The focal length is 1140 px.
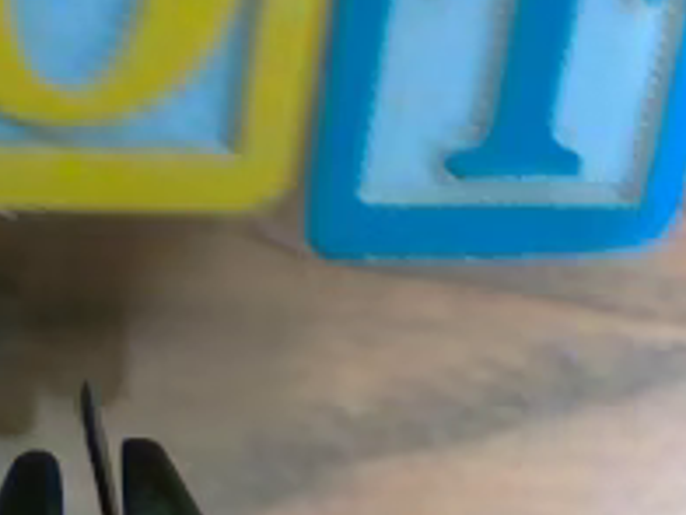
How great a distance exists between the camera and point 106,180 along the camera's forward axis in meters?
0.066

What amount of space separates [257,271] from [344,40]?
0.141 ft

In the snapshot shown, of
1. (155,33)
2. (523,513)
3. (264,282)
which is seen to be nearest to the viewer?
(155,33)

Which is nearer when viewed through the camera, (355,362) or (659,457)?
(355,362)

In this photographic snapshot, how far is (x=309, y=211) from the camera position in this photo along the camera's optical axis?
0.073m

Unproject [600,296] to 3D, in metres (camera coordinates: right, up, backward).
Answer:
(0.026, -0.004, -0.131)

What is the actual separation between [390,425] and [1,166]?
70mm

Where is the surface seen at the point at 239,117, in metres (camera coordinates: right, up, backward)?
(-0.006, 0.008, -0.069)

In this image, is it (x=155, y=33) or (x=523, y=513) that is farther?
(x=523, y=513)

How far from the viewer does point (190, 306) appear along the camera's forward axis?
10.8 centimetres

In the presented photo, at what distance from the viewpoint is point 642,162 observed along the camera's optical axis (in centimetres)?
8.5

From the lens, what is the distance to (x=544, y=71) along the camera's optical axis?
0.256ft

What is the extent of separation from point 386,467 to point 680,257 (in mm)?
39

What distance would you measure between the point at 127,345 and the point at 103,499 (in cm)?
2.5

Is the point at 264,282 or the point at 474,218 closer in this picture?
the point at 474,218

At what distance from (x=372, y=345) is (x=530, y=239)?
0.039 metres

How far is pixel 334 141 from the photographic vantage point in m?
0.072

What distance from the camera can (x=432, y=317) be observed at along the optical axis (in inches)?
4.79

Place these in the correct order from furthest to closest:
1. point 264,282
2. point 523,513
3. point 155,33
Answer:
1. point 523,513
2. point 264,282
3. point 155,33

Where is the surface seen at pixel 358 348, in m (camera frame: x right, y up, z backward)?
(0.001, -0.009, -0.119)

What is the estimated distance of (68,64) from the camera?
0.062 metres

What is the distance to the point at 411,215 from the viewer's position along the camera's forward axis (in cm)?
7.7
